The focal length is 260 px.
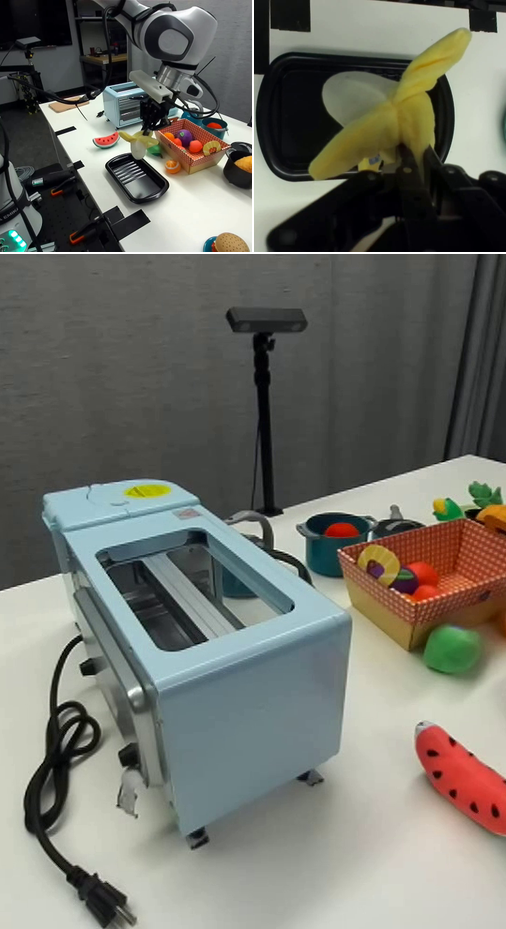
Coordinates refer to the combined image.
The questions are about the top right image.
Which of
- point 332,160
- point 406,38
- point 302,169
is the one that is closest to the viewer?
point 332,160

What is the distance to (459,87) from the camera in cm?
40.1

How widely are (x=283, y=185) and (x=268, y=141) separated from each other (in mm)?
66

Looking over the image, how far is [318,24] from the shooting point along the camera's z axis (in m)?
0.336

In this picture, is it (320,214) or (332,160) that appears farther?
(332,160)

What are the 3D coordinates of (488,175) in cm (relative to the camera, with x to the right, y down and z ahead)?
(5.1, 2.3, 12.3)

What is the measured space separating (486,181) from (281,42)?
0.978 ft

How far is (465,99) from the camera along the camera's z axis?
404 millimetres

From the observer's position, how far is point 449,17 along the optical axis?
1.295 feet

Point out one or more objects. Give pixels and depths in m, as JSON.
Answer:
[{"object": "black tray", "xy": [305, 115], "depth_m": 0.329}, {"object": "banana toy", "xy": [364, 138], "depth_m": 0.158}]

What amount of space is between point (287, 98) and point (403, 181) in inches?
9.83

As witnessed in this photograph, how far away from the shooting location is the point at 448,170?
0.128 metres

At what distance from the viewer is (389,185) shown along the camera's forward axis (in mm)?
124

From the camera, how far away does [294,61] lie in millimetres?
302

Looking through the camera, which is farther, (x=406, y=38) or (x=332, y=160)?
(x=406, y=38)

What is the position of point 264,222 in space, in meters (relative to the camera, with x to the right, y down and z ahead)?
(-0.145, 0.122, 0.316)

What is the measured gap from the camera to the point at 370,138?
159 millimetres

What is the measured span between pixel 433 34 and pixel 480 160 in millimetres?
206
